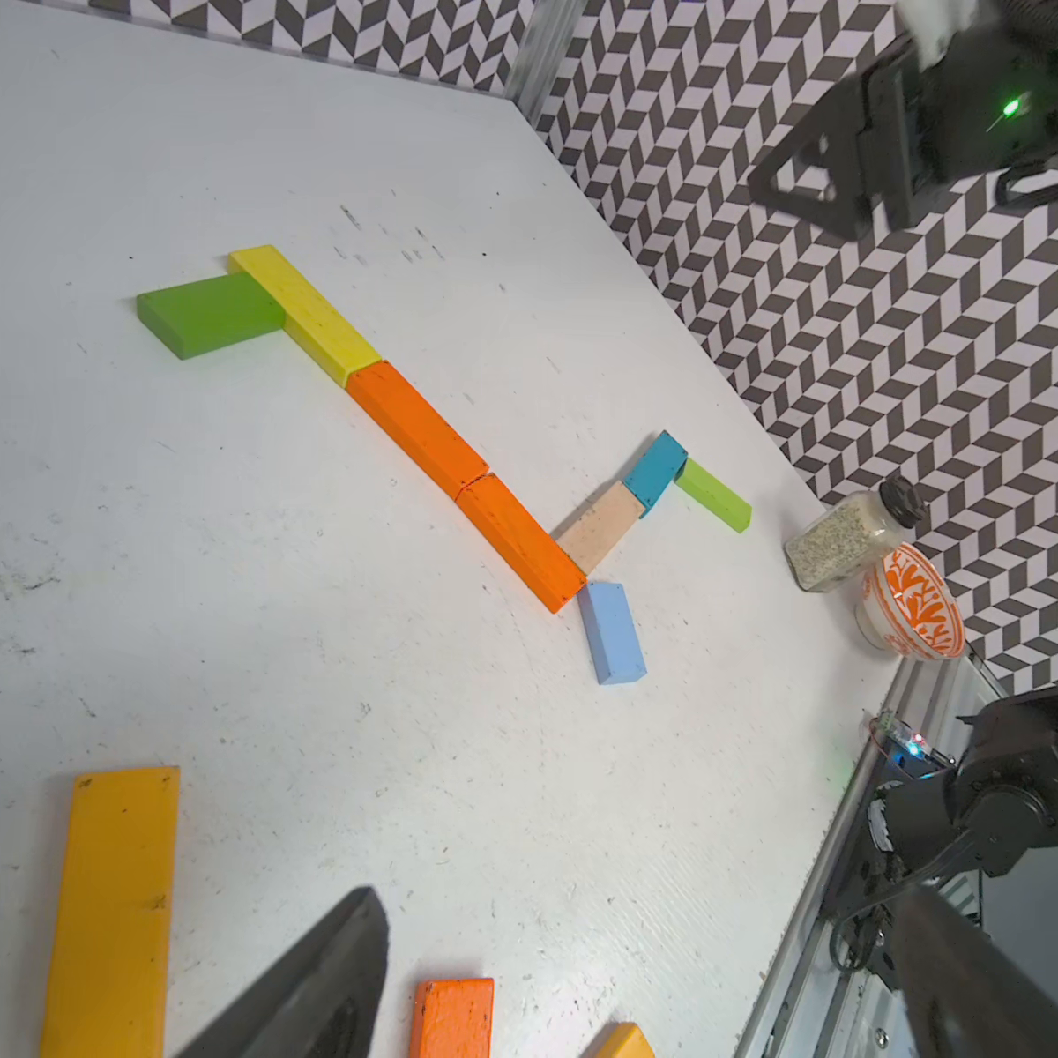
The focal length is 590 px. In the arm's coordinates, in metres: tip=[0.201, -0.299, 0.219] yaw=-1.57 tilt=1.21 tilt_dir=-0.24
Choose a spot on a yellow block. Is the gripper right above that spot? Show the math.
Yellow block: pixel (103, 1019)
Where the gripper would land: (335, 989)
Offset right in the picture ≈ -0.069 m
Offset up in the picture ≈ -0.011 m
Picture right, in the arm's axes = (cos(yaw), sin(yaw)) = (cos(-1.57), sin(-1.57)) = (0.001, -1.000)
Picture up, in the arm's axes = (-sin(yaw), cos(yaw)) = (1.000, 0.001)
Move = offset right × picture right + offset up × picture up = -0.069 × (0.001, -1.000) + (-0.011) × (1.000, 0.001) = (-0.011, 0.069) m
Goal = tip + move = (0.201, -0.299) + (-0.011, 0.069) = (0.190, -0.230) m
Length of the move = √((-0.011)² + 0.069²) = 0.070 m
Lined up (within 0.02 m)? 0.070 ≥ 0.02, so no
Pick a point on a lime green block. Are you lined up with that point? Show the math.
Lime green block: pixel (209, 314)
Where the gripper would land: (335, 989)
Offset right in the picture ≈ -0.145 m
Offset up in the picture ≈ 0.271 m
Picture right, in the arm's axes = (cos(yaw), sin(yaw)) = (cos(-1.57), sin(-1.57)) = (0.001, -1.000)
Picture up, in the arm's axes = (-sin(yaw), cos(yaw)) = (1.000, 0.001)
Move = offset right × picture right + offset up × picture up = -0.145 × (0.001, -1.000) + 0.271 × (1.000, 0.001) = (0.271, 0.145) m
Goal = tip + move = (0.201, -0.299) + (0.271, 0.145) = (0.472, -0.154) m
Length of the move = √(0.271² + 0.145²) = 0.307 m
Lined up (within 0.02 m)? 0.307 ≥ 0.02, so no
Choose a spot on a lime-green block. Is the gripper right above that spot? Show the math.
Lime-green block: pixel (697, 482)
Where the gripper would land: (335, 989)
Offset right in the picture ≈ 0.206 m
Offset up in the picture ≈ 0.353 m
Picture right, in the arm's axes = (cos(yaw), sin(yaw)) = (cos(-1.57), sin(-1.57)) = (0.001, -1.000)
Picture up, in the arm's axes = (-sin(yaw), cos(yaw)) = (1.000, 0.001)
Move = offset right × picture right + offset up × picture up = 0.206 × (0.001, -1.000) + 0.353 × (1.000, 0.001) = (0.353, -0.206) m
Goal = tip + move = (0.201, -0.299) + (0.353, -0.206) = (0.554, -0.505) m
Length of the move = √(0.353² + (-0.206)²) = 0.409 m
Lined up (within 0.02 m)? 0.409 ≥ 0.02, so no
